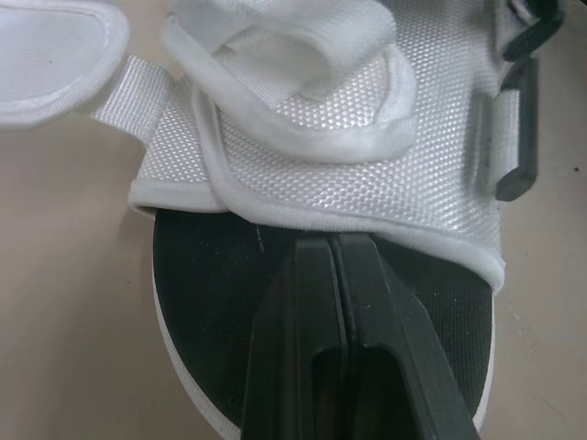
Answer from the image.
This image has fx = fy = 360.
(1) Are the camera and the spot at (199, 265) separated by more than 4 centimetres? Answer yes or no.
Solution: yes
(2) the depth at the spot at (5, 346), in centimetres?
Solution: 11.1 centimetres
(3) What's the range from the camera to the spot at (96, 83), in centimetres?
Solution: 10.3 centimetres
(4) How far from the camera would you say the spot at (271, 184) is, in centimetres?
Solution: 9.3 centimetres
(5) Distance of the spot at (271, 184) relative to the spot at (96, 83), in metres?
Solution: 0.061 metres
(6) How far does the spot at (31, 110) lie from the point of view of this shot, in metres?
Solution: 0.098 metres
